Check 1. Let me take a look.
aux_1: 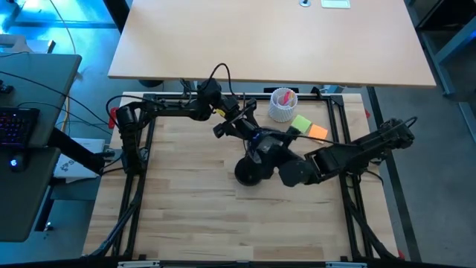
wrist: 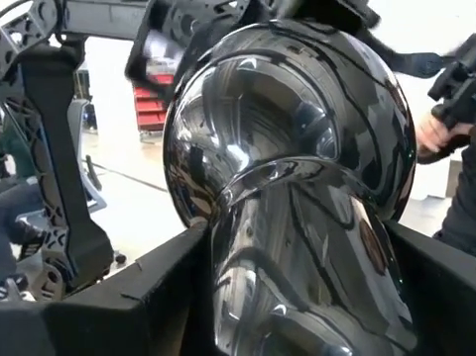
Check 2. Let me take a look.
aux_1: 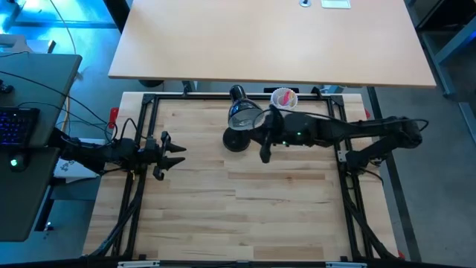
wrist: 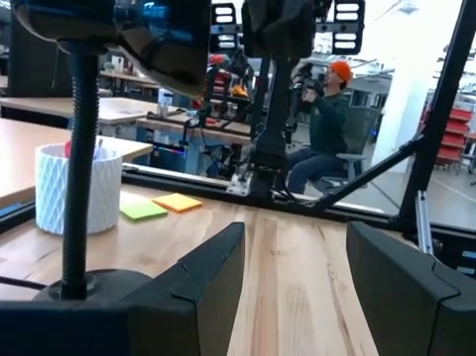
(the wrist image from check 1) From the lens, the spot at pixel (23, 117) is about 0.398 meters away.
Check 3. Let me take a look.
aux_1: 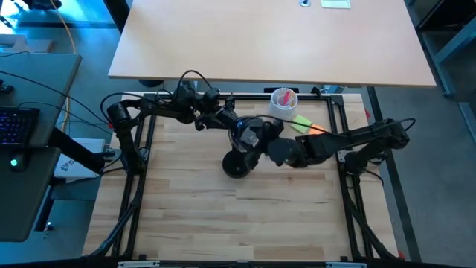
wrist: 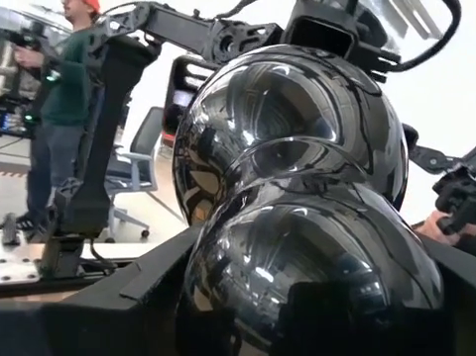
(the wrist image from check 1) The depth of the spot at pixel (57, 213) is 0.435 meters.
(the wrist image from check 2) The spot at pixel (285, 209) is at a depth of 0.763 meters.
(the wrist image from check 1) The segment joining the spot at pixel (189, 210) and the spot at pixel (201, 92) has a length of 0.041 meters.
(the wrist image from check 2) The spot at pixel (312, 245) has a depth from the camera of 0.602 meters.
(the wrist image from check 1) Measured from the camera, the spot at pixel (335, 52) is 0.104 meters away.
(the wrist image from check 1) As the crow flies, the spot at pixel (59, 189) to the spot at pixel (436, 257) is 0.443 meters.
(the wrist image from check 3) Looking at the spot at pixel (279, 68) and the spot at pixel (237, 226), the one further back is the spot at pixel (279, 68).
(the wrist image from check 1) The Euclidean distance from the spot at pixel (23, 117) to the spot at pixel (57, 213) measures 0.123 meters.
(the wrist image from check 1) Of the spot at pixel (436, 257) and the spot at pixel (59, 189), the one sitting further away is the spot at pixel (59, 189).
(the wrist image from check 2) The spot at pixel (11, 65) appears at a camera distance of 2.182 meters.
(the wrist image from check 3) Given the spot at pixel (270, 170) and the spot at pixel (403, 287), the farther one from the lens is the spot at pixel (270, 170).
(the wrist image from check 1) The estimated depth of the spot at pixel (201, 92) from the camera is 0.108 meters.
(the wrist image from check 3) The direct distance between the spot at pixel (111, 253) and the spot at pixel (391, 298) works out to 0.615 meters.
